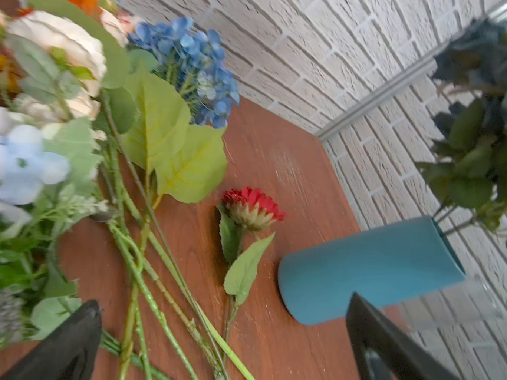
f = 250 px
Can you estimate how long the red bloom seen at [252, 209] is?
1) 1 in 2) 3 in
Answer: 2) 3 in
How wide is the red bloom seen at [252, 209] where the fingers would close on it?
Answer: 2 in
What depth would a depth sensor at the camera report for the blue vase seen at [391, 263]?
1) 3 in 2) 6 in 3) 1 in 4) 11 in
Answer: 4) 11 in
